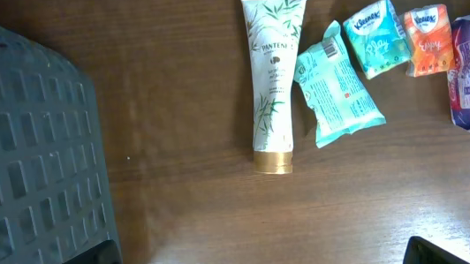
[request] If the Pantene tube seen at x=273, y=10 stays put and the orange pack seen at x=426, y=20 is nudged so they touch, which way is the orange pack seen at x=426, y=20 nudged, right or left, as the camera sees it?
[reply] left
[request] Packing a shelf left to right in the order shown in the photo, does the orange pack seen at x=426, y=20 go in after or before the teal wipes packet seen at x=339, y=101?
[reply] after
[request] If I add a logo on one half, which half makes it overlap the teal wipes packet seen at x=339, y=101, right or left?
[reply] right
